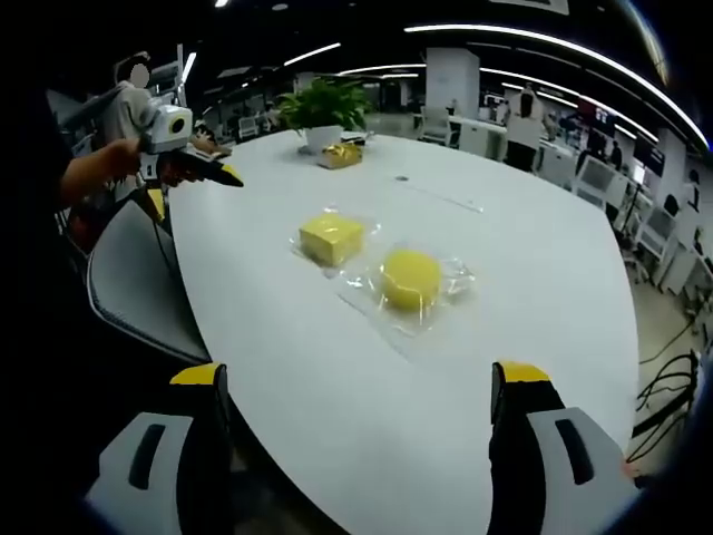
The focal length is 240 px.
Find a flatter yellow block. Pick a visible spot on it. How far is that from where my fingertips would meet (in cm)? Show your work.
Where the fingertips would meet: pixel (378, 360), depth ~ 12.8 cm
Flatter yellow block: pixel (330, 239), depth ~ 34.1 cm
Forward = object depth - fingertip depth = 34.1 - 12.8 = 21.3 cm
Right of the fingertips ~ -5.3 cm
Down from the fingertips ~ -9.2 cm
Distance = sqrt(forward**2 + right**2 + down**2) = sqrt(21.3**2 + (-5.3)**2 + (-9.2)**2) = 23.8 cm
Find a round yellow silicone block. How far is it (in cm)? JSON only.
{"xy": [412, 273], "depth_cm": 28.0}
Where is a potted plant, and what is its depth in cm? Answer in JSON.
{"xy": [328, 108], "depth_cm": 72.8}
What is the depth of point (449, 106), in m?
3.96
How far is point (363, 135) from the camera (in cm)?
123.1
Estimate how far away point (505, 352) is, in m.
0.22
